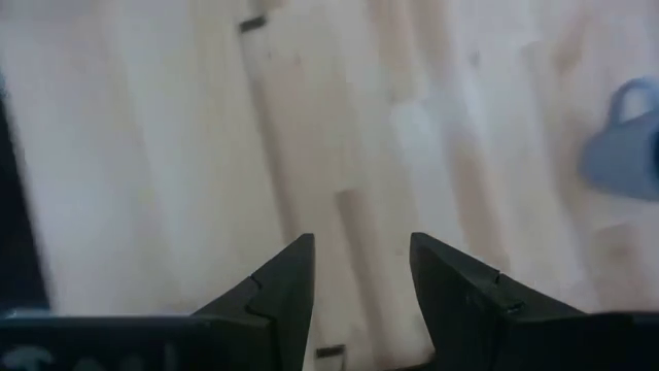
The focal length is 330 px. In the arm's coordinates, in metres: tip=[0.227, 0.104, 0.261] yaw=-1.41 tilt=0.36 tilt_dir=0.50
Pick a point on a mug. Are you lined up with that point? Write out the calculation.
Mug: at (619, 166)
Spot straight below the gripper: (369, 196)
Gap right in the image ≈ 0.232 m
Gap up in the image ≈ 0.033 m
Image right, in the arm's axes = (cos(yaw), sin(yaw)) = (cos(-1.41), sin(-1.41)) = (0.160, -0.987)
Image up, in the arm's axes = (-sin(yaw), cos(yaw)) = (0.987, 0.160)
Move = gap right · image right + gap up · image up = 0.232 · (0.160, -0.987) + 0.033 · (0.987, 0.160) = (0.070, -0.224) m
Target = tip + move = (0.227, 0.104) + (0.070, -0.224) = (0.297, -0.120) m
Length of the move = √(0.070² + (-0.224)²) = 0.235 m
Lined up (within 0.02 m)? 0.235 ≥ 0.02, so no
